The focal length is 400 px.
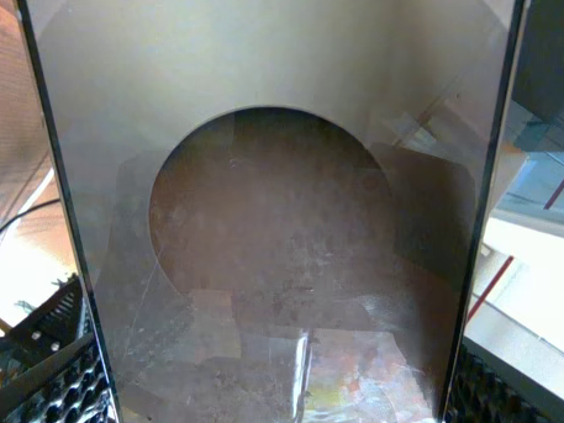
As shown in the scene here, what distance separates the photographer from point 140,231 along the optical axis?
0.078 m

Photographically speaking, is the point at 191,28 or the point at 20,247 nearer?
the point at 191,28

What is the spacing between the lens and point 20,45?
1.204ft

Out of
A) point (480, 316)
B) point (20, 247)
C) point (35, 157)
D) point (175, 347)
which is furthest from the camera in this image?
point (480, 316)

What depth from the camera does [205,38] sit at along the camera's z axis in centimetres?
6.6

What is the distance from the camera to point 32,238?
0.623m

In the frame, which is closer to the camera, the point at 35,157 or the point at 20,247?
the point at 35,157

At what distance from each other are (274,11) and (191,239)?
4.3cm

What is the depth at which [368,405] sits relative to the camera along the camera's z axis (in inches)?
3.63

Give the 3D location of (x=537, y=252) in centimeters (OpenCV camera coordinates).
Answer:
(135.8, 21.7, 212.9)

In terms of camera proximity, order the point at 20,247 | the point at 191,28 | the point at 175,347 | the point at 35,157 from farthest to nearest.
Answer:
1. the point at 20,247
2. the point at 35,157
3. the point at 175,347
4. the point at 191,28

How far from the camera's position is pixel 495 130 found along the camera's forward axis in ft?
0.226

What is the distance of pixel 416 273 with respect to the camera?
0.079 m

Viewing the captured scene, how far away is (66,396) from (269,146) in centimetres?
6.4

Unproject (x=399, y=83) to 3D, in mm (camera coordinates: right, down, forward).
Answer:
(20, -21, 67)

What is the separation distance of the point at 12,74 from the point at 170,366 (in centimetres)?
40.7

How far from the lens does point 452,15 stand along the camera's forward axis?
0.208 feet

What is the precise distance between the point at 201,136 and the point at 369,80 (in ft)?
0.100

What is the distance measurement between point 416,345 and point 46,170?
58.6cm

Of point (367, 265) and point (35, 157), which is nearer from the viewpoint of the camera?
point (367, 265)

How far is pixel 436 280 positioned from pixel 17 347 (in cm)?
42.5

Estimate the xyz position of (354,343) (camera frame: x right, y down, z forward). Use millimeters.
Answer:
(16, 28, 86)

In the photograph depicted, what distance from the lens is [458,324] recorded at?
83 mm
